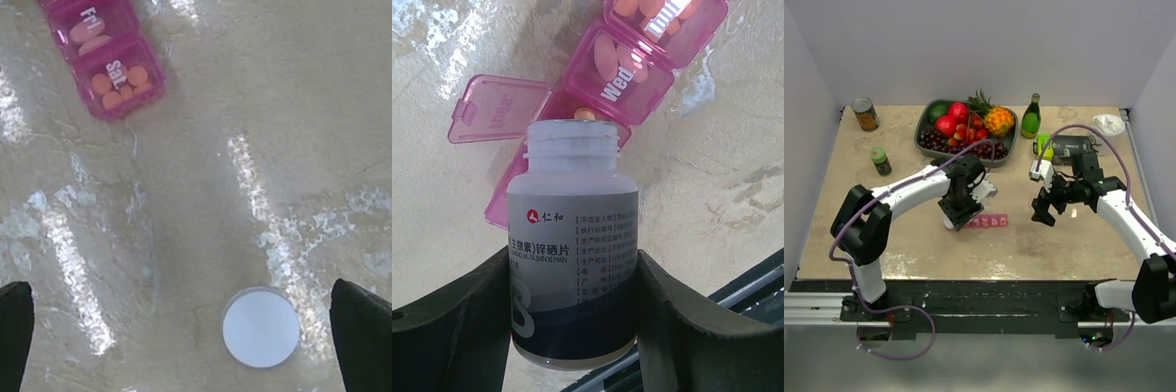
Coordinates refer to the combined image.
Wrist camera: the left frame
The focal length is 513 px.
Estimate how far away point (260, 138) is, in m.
0.262
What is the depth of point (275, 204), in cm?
26.3
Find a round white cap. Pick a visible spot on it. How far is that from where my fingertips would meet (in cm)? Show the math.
Where the fingertips would meet: pixel (180, 292), depth ~ 14.9 cm
Round white cap: pixel (260, 329), depth ~ 25.4 cm
Ahead = object depth - fingertip depth = 25.4 - 14.9 = 10.5 cm
Right of the fingertips ~ 3.8 cm
Down from the fingertips ~ 3.1 cm
Total distance = sqrt(ahead**2 + right**2 + down**2) = sqrt(10.5**2 + 3.8**2 + 3.1**2) = 11.6 cm
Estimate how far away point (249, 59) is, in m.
0.260
